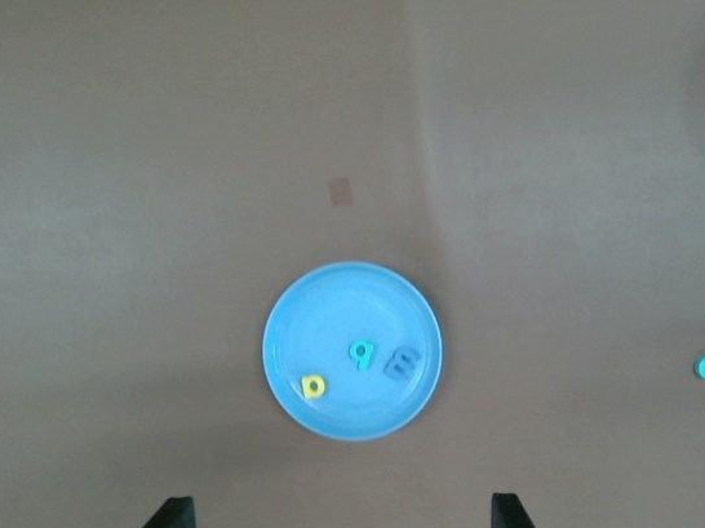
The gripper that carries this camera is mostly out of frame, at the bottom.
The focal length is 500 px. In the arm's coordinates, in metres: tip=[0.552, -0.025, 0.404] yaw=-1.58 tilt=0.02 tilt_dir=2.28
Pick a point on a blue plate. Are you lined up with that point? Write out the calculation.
Blue plate: pixel (351, 335)
Where the gripper would land: (374, 334)
Gap right in the image ≈ -0.025 m
Gap up in the image ≈ 0.000 m
Image right, in the arm's axes = (cos(yaw), sin(yaw)) = (cos(-1.58), sin(-1.58)) = (-0.009, -1.000)
Image up, in the arm's axes = (-sin(yaw), cos(yaw)) = (1.000, -0.009)
Move = gap right × image right + gap up × image up = -0.025 × (-0.009, -1.000) + 0.000 × (1.000, -0.009) = (0.000, 0.025) m
Goal = tip + move = (0.552, -0.025) + (0.000, 0.025) = (0.552, 0.000) m
Distance to move = √(0.000² + 0.025²) = 0.025 m
Lined up (within 0.02 m)? 0.025 ≥ 0.02, so no
